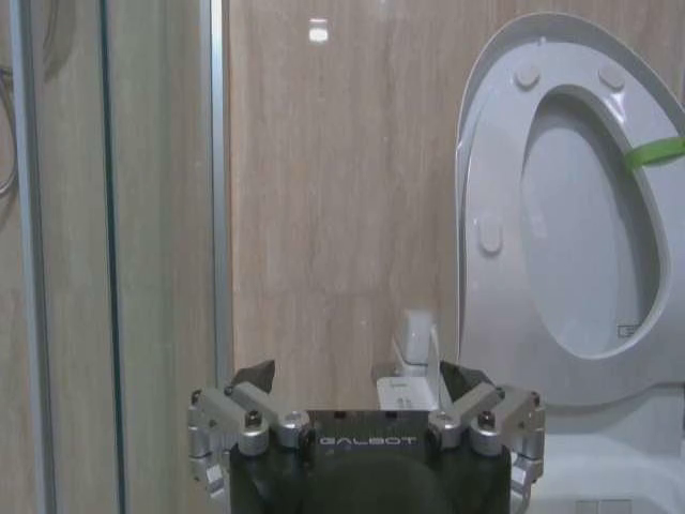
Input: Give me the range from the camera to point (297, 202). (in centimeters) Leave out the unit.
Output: 81.1
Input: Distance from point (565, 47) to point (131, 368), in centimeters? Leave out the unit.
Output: 73.3
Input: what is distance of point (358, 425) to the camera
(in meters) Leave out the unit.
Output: 0.148
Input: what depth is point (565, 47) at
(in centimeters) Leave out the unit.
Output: 54.3
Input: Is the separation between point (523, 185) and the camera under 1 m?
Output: yes
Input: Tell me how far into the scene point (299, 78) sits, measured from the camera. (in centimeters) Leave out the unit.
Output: 80.0
